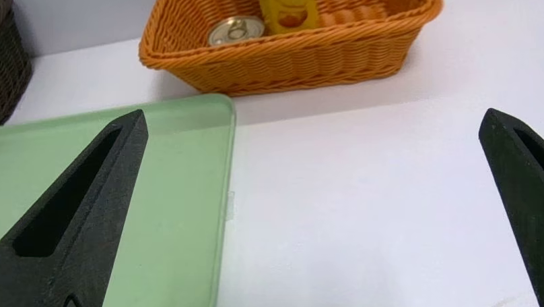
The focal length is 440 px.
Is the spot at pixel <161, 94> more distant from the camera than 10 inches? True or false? True
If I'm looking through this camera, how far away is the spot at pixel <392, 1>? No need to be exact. About 19 inches
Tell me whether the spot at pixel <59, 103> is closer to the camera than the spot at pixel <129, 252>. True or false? False
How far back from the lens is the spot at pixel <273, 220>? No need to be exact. About 15 inches
